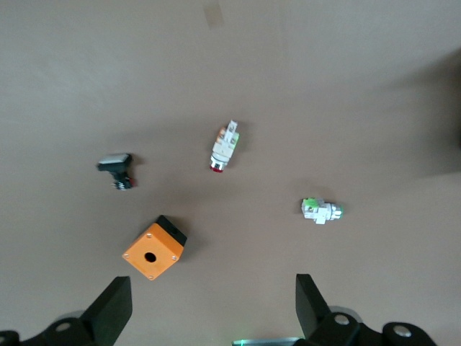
Query: Nudging the white cap at <117, 169> so it sits nearer the image's vertical centre line means moving it which way, left or right?
Result: Right
Query: Would pulling the orange box at <154, 247> to the right bring it closer to the centre of the photo?
Result: Yes
Query: Sliding the white cap at <117, 169> toward the red button at <225, 145>? Push it right or left, as the camera sees it?
Result: Right
